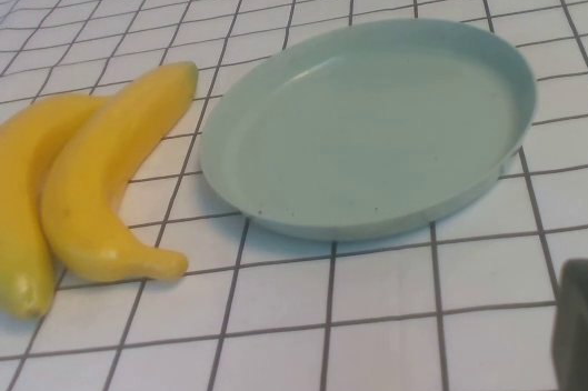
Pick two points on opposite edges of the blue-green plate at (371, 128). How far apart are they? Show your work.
True span ≈ 19.4 cm
Edges: (201, 164), (536, 97)
Apparent span = √((536 - 201)² + (164 - 97)²) = 342 px
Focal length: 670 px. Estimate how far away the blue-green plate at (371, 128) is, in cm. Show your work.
Distance from the camera = focal length · true span / apparent span = 670 · 19.4 / 342 = 38.0 cm
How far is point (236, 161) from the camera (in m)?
0.41
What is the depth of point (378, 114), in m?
0.42
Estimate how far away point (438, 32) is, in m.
0.45
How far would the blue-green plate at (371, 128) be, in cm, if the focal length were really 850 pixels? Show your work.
Distance from the camera = focal length · true span / apparent span = 850 · 19.4 / 342 = 48.2 cm
